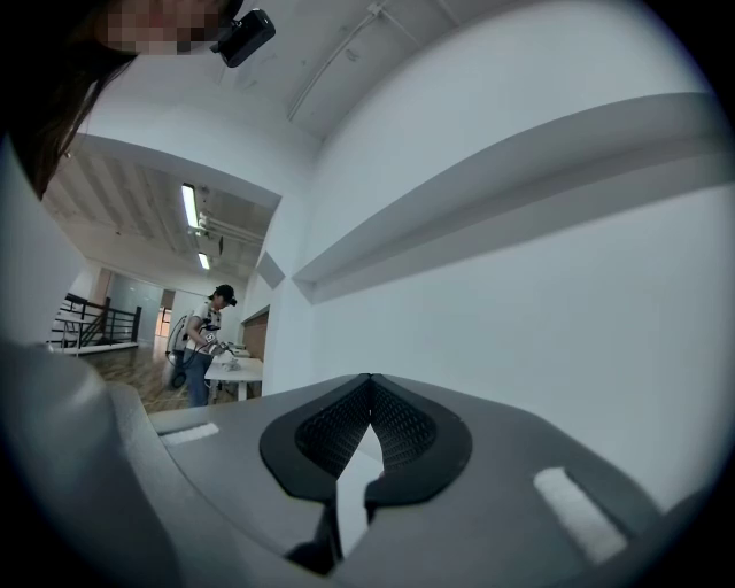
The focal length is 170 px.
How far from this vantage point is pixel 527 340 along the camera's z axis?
0.922ft

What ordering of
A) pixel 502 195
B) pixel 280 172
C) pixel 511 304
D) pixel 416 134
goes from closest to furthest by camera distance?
pixel 511 304 < pixel 502 195 < pixel 416 134 < pixel 280 172

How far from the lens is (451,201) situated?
1.345 ft

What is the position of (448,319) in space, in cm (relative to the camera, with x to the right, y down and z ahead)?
(20.8, 7.6, 43.0)

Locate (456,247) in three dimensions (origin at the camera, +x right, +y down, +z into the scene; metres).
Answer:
(0.241, -0.121, 0.444)

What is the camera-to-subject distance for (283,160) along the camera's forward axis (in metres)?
1.187

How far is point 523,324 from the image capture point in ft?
0.966

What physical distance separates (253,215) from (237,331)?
4465mm

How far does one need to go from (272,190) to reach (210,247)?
13.041 feet

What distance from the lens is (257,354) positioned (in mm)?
2458

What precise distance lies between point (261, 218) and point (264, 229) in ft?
1.095

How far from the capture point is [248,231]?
10.298 ft

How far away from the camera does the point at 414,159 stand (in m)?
0.398

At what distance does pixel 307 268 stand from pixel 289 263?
225 millimetres

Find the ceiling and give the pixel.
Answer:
(343,57)

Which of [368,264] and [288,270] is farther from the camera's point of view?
[288,270]

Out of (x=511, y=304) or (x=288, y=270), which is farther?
(x=288, y=270)

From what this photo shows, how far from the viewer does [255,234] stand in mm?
3186
